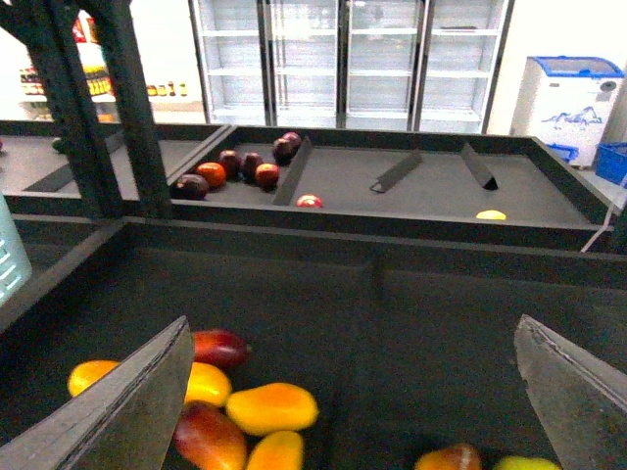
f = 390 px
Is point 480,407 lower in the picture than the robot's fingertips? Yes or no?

Yes.

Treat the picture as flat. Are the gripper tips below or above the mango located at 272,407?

Above.

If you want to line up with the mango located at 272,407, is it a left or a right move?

Left.

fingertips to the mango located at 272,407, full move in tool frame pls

Left: 2.4 inches, down: 14.3 inches and forward: 9.6 inches.

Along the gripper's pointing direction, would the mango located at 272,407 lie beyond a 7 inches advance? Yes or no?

Yes.

